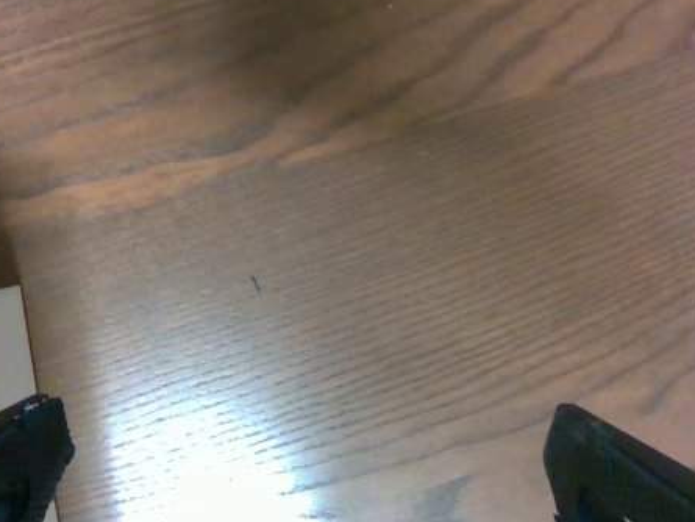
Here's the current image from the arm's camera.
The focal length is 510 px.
1. How far off is the spot at [60, 396] from whoever took this picture?
About 23.7 cm
2. Estimate the distance from the camera to the spot at [249, 311].
About 24.9 cm
3. Estimate the camera's range to the spot at [566, 108].
About 26.9 cm
4. How far away from the viewer does the spot at [133, 50] sit?
About 23.3 cm
